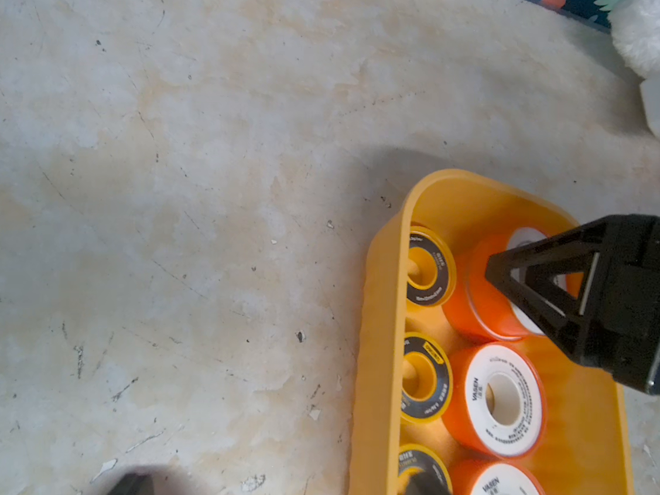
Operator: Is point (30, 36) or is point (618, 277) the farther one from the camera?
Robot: point (30, 36)
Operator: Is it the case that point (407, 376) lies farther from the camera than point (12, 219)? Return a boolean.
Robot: true
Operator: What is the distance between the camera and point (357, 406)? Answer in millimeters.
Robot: 238 millimeters
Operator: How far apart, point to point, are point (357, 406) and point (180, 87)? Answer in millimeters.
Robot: 233 millimeters
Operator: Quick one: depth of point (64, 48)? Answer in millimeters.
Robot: 246 millimeters
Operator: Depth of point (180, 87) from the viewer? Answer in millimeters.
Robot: 271 millimeters
